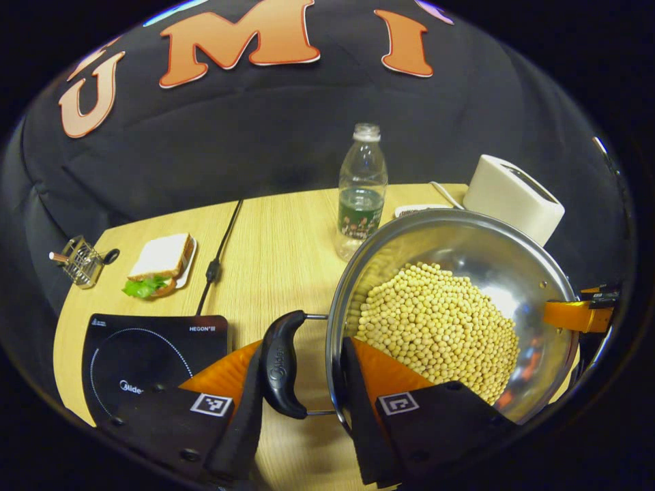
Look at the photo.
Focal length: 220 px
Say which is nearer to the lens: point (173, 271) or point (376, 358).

Closer: point (376, 358)

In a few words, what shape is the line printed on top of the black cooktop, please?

A circle

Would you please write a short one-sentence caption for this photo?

A gripper reaches toward a shiny metal pot of pale yellow beans on a wooden table, with a sandwich, a bottle and a black cooktop nearby.

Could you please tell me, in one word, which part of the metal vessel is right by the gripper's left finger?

Handle

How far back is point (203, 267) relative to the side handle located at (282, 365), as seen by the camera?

Roughly 21.1 centimeters farther from the camera.

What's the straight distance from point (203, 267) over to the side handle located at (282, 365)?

28.0 centimeters or so.

